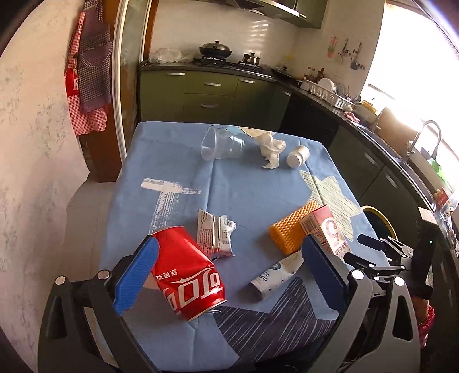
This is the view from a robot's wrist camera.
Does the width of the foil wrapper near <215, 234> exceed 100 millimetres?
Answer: Nope.
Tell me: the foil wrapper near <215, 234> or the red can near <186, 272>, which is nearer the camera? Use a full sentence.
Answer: Between the foil wrapper near <215, 234> and the red can near <186, 272>, the one closer to the camera is the red can.
